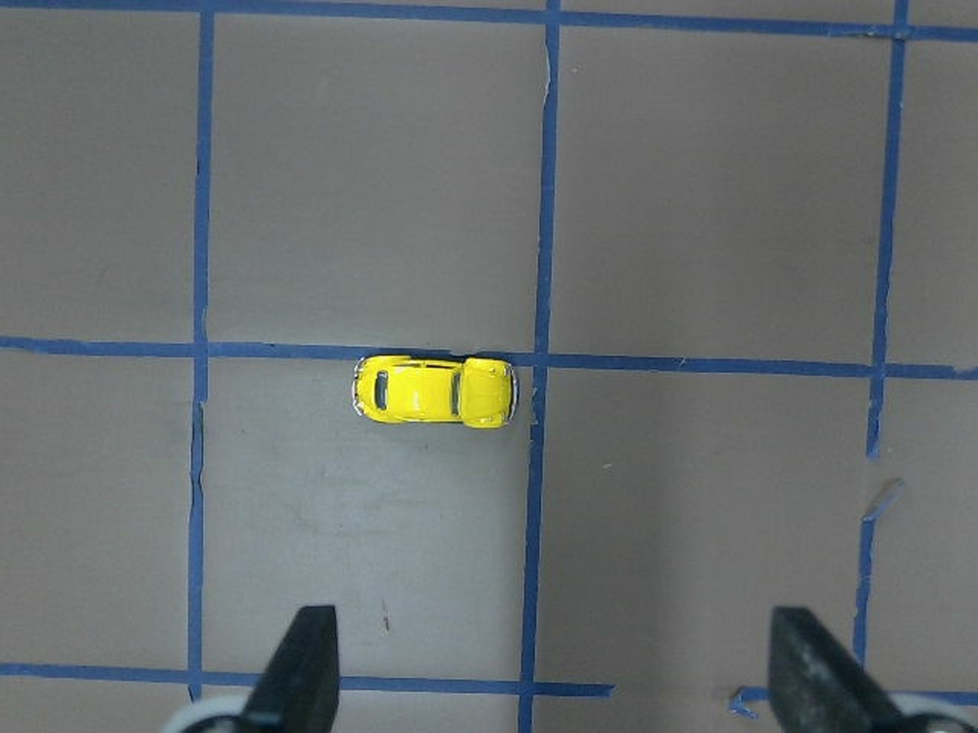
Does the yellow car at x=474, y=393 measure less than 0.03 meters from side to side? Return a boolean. false
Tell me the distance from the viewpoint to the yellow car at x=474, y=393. I'd estimate 47.5 centimeters.
